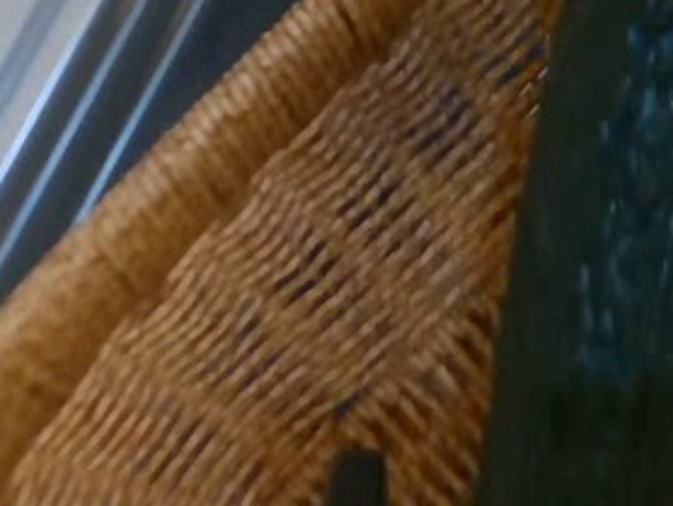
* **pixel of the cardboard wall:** no cardboard wall visible
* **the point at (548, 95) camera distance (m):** 0.253
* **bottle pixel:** not in view
